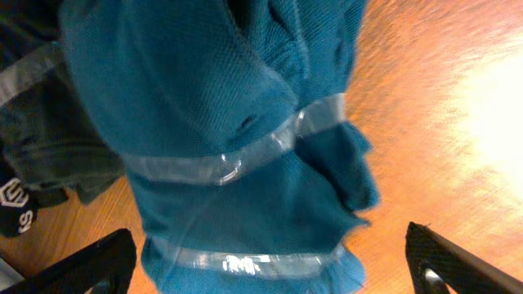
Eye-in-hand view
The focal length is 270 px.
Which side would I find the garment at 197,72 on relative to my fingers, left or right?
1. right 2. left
2
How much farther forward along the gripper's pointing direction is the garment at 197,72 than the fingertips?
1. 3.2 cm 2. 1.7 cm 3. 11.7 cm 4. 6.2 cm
2
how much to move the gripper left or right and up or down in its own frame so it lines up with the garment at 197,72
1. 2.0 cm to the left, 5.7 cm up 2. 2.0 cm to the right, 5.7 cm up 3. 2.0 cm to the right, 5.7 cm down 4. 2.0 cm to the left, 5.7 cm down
1
